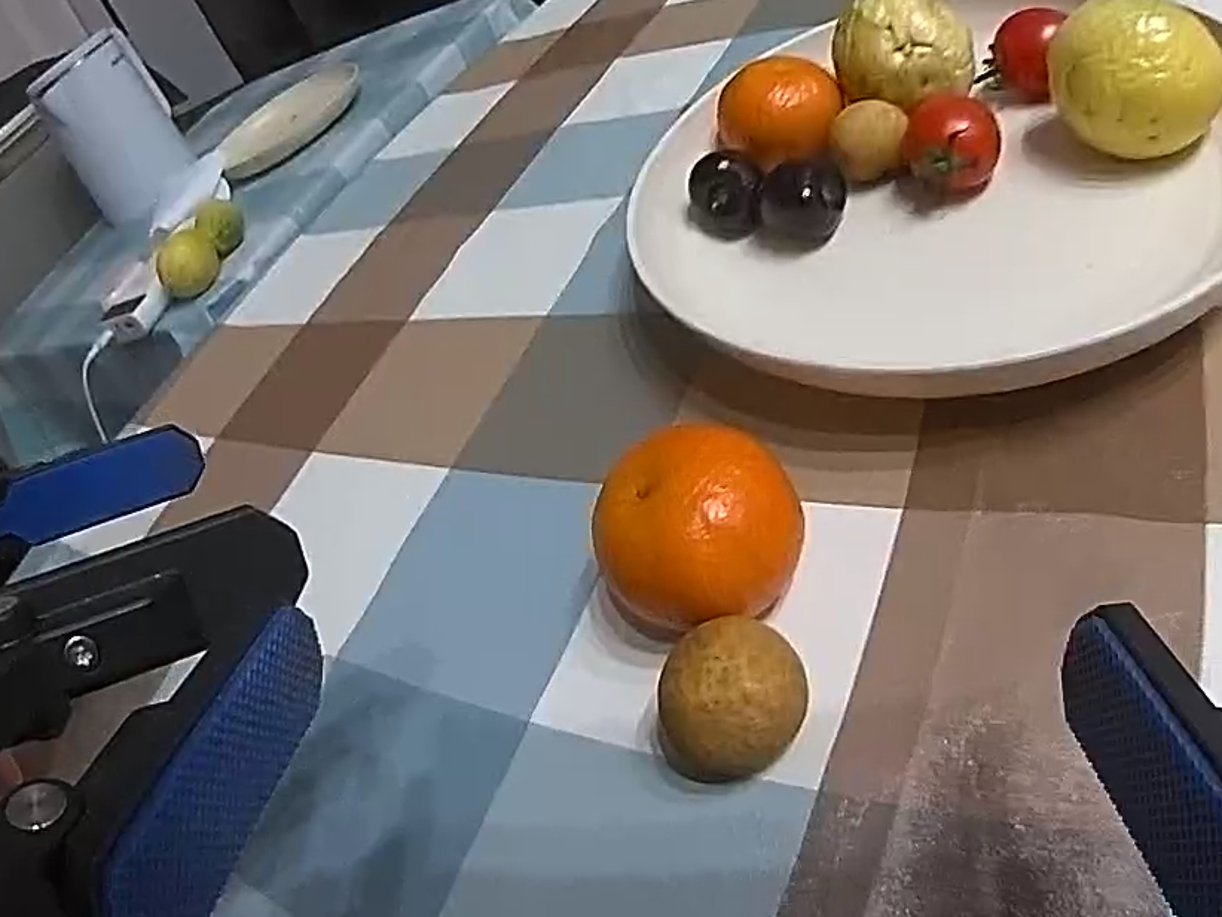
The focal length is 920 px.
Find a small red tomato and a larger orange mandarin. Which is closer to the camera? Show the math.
Small red tomato: pixel (956, 135), depth ≈ 24.8 cm
Larger orange mandarin: pixel (700, 517), depth ≈ 17.2 cm
Compare the depths: 17.2 < 24.8
Answer: larger orange mandarin
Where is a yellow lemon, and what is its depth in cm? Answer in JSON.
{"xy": [1138, 69], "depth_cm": 21.8}
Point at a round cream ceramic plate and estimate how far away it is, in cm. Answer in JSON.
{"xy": [304, 109], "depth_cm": 92.1}
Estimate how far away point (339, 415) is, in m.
0.306
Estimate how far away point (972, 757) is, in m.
0.149
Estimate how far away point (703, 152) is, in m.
0.305
